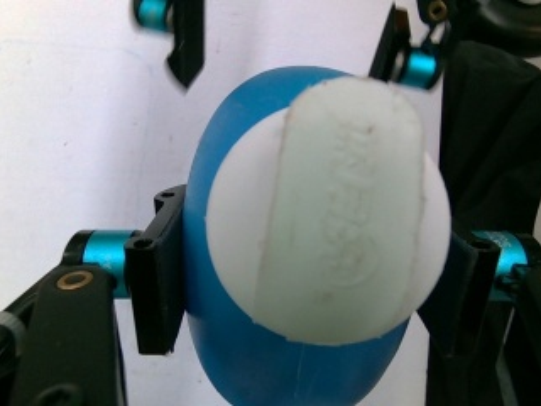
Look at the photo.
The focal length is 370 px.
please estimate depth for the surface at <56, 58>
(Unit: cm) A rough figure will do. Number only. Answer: 37
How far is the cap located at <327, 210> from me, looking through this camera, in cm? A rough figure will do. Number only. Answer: 6
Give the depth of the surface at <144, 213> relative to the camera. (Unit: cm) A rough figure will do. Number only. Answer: 36
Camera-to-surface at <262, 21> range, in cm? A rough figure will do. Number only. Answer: 38
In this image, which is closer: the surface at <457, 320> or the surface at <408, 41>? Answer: surface at <457, 320>
